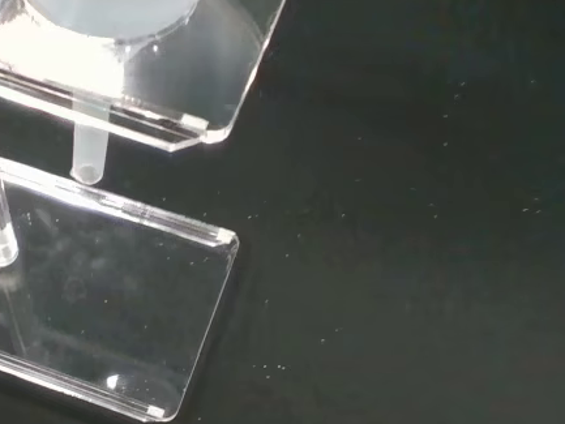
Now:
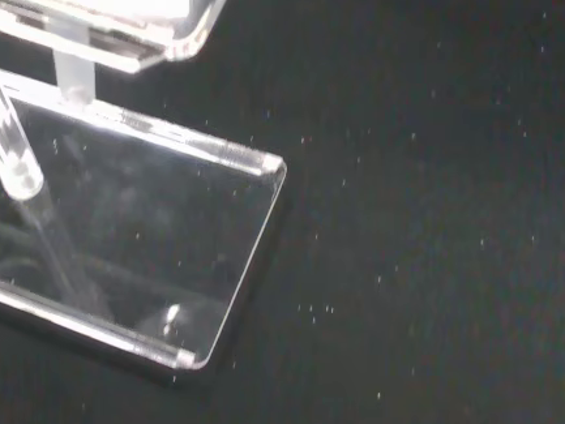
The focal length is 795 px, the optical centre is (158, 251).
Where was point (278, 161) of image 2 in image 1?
[231, 234]
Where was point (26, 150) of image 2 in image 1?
[7, 221]
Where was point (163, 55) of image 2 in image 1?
[197, 140]
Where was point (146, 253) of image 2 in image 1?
[115, 317]
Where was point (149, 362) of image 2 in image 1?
[121, 416]
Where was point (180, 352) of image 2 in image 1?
[150, 408]
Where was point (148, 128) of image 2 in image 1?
[113, 204]
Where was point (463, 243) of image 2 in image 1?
[393, 308]
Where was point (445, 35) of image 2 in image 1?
[367, 131]
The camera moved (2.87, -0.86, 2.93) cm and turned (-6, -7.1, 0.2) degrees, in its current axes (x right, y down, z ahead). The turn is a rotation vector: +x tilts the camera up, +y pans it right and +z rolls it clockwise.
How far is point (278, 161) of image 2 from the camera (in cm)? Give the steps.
Same point in image 1: (231, 234)
Lens distortion: small
With the camera's turn undone = (231, 234) rotated by (6, 7.1, -0.2) degrees = (333, 149)
Disparity in x = 333 - 278 = 55 px
Pixels from centre = 333 - 158 = 175 px
Depth = (focal length × move right - pixels from centre × move ahead) / disparity = (795 × 2.87 - 175 × 2.93) / 55 = (2281.65 - 512.75) / 55 = 1768.9 / 55 = 32.2 cm
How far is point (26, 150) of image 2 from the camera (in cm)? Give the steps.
Same point in image 1: (7, 221)
Lens distortion: small
With the camera's turn undone = (7, 221) rotated by (6, 7.1, -0.2) degrees = (106, 138)
Disparity in x = 106 - 26 = 80 px
Pixels from centre = 106 - 158 = -52 px
Depth = (focal length × move right - pixels from centre × move ahead) / disparity = (795 × 2.87 - (-52) × 2.93) / 80 = (2281.65 - (-152.36)) / 80 = 2434.01 / 80 = 30.4 cm
